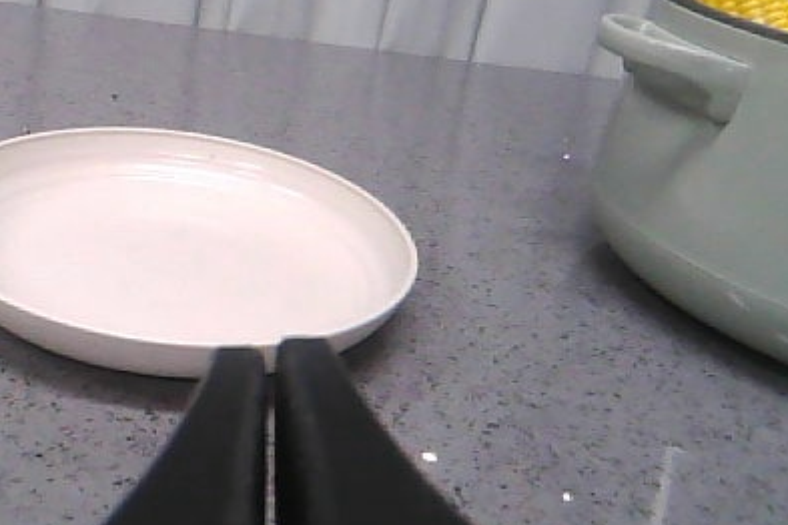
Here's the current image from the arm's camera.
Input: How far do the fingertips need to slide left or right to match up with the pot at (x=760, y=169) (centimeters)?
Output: right by 19.6
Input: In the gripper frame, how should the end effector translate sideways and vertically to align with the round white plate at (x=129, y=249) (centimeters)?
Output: left by 5.1 / down by 11.8
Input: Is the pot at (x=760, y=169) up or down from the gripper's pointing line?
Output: down
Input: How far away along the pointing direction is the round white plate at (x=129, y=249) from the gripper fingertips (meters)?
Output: 0.274
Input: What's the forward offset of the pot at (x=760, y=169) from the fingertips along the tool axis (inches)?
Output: 10.0
